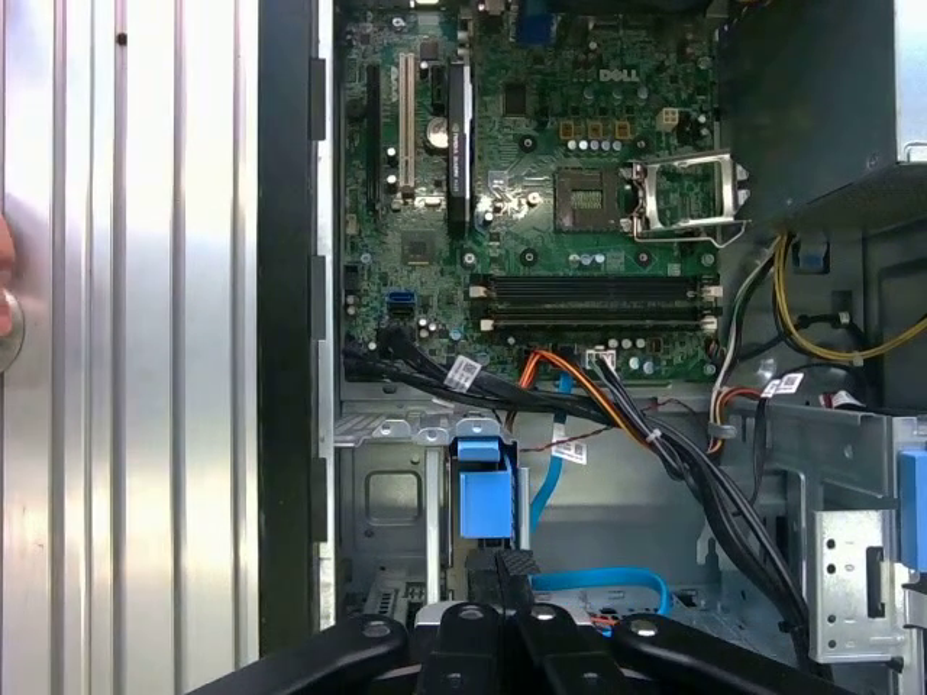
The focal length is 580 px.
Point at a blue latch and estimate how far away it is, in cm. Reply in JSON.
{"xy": [913, 462], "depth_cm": 22.3}
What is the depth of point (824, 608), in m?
0.228
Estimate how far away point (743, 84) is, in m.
0.358
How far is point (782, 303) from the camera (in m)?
0.351
